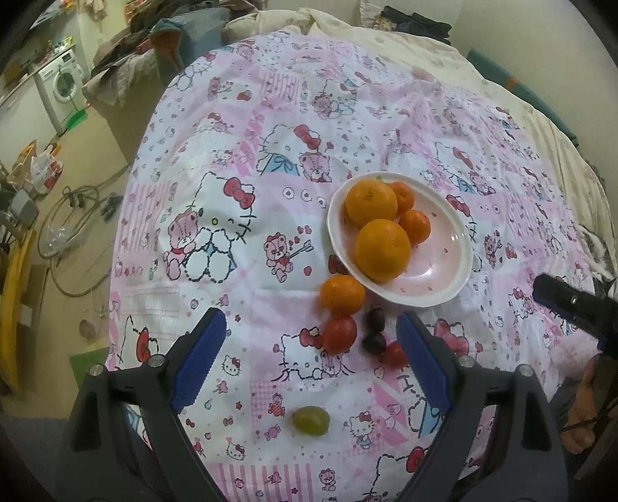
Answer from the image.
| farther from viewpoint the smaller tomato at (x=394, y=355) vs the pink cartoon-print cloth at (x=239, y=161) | pink cartoon-print cloth |
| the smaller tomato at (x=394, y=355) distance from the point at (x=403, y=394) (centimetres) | 5 |
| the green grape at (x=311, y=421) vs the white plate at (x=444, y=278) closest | green grape |
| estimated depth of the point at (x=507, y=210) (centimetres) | 33 |
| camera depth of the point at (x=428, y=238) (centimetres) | 30 |
